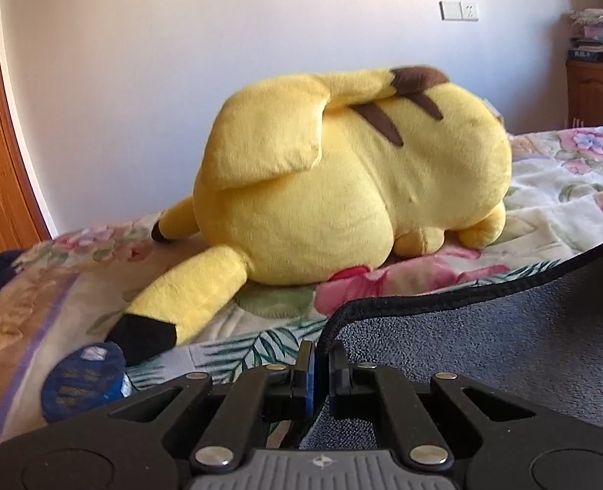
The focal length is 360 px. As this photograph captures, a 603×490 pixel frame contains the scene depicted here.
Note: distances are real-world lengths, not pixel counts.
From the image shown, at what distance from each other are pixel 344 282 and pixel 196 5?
1.248m

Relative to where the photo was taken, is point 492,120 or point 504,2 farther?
point 504,2

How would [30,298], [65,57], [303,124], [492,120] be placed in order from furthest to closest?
[65,57] → [30,298] → [492,120] → [303,124]

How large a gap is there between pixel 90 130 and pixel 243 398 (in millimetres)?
1519

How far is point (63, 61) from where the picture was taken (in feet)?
3.586

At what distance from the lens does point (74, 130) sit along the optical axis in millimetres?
1230

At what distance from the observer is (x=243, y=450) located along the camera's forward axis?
0.060 m

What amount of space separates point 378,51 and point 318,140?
3.651 feet

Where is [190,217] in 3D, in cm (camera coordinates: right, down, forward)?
(-15.3, -3.8, 48.6)

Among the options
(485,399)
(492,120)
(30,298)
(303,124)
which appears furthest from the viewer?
(30,298)

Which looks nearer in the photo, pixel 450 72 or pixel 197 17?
pixel 197 17

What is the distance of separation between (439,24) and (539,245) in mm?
1211

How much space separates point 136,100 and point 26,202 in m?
0.647

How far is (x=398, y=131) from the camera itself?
14.56 inches

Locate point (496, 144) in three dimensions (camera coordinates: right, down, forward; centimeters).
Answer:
(22.0, -11.9, 36.2)

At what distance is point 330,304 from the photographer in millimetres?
342

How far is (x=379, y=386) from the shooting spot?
0.089 metres

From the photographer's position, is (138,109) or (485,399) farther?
(138,109)

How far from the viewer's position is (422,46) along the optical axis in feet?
3.958

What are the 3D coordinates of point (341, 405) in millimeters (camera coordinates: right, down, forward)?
(11, 45, 95)

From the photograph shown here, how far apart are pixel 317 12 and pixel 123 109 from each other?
81.3cm

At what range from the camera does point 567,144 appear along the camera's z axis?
2.038 ft

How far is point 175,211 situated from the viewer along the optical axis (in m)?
0.509
